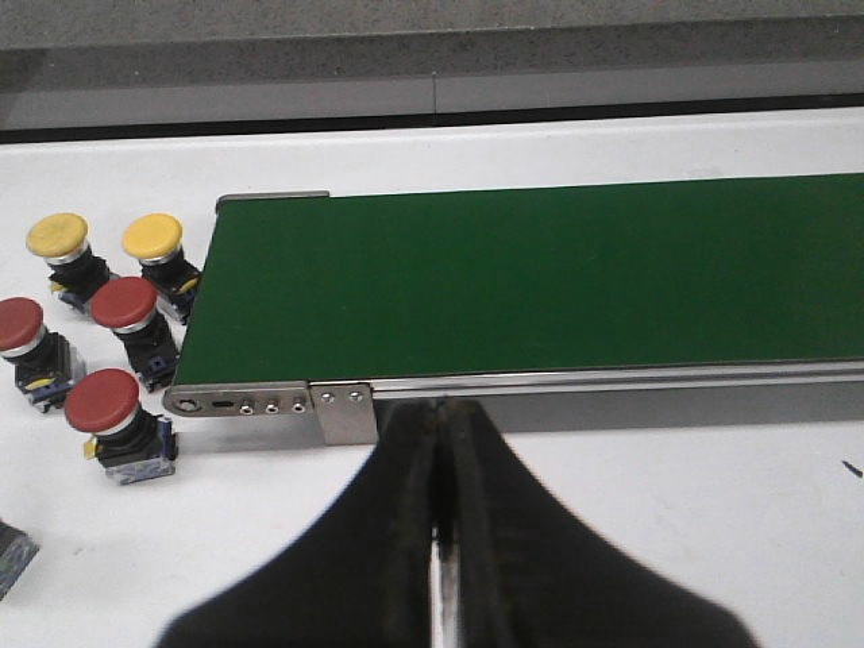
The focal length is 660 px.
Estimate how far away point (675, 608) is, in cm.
6.0
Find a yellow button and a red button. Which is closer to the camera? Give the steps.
Yellow button: pixel (58, 235), depth ≈ 43.5 cm
Red button: pixel (103, 398), depth ≈ 35.7 cm
Compare the depths: 35.7 < 43.5
Closer: red button
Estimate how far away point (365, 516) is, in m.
0.078
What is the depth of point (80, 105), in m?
0.594
